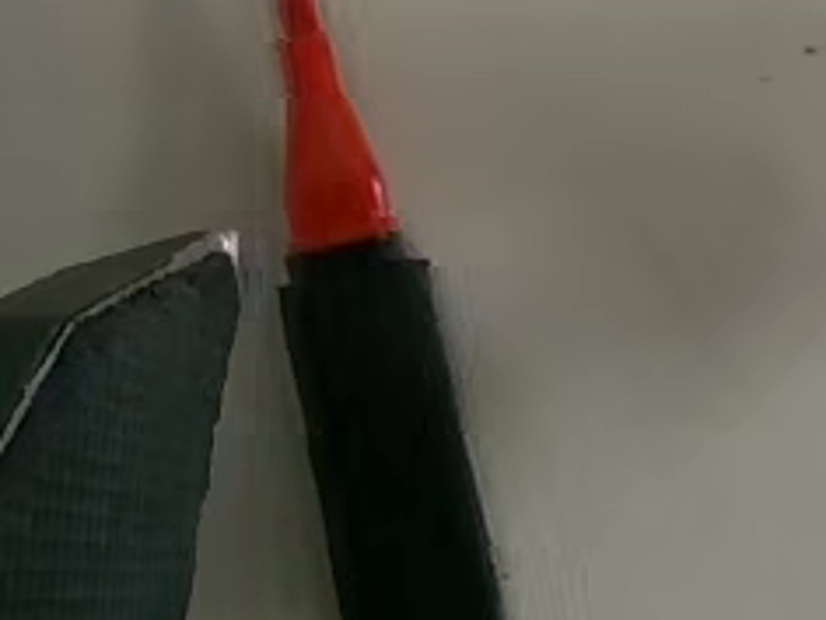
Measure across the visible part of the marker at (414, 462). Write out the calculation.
True size ≈ 1.3 cm
Opposite edges: (316, 484), (470, 451)
Size in pixels = √((470 - 316)² + (484 - 451)²) = 157 px
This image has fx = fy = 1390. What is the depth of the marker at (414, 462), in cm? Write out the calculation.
Depth = focal length · true size / size in pixels = 1390 · 1.3 / 157 = 11.5 cm
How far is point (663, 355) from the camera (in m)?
0.13
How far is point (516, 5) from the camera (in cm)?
13.1
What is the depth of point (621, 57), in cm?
13.2
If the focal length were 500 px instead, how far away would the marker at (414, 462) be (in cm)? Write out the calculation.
Depth = focal length · true size / size in pixels = 500 · 1.3 / 157 = 4.1 cm
